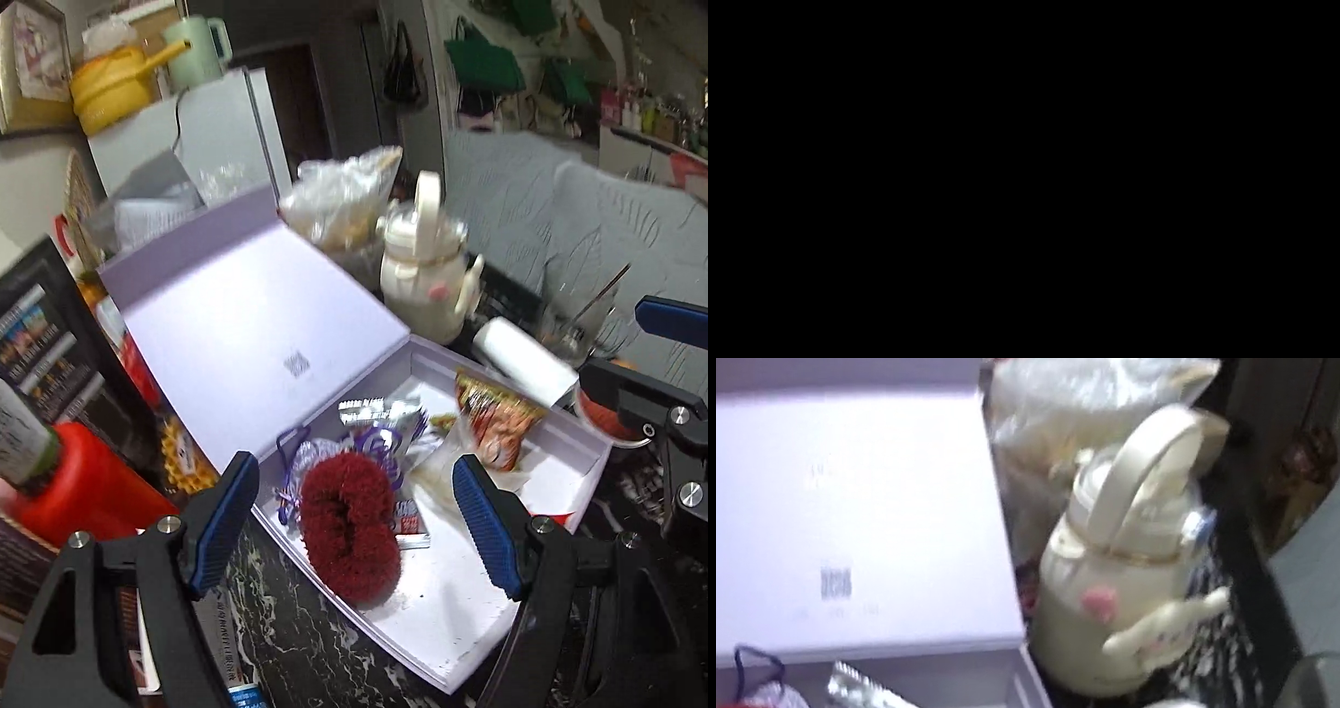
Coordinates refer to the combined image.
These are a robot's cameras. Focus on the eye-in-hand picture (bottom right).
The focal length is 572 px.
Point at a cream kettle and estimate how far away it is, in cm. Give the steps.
Position in the image: (1116, 573)
Edges: (1039, 564), (1208, 543)
Size in the image = sqrt((1208 - 1039)^2 + (564 - 543)^2) = 170 px
Real size ≈ 9.5 cm
Depth = focal length * real size / size in the image = 572 * 9.5 / 170 = 32.0 cm
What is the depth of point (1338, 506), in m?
0.71
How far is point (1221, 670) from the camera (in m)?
0.40
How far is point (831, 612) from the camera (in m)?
0.29
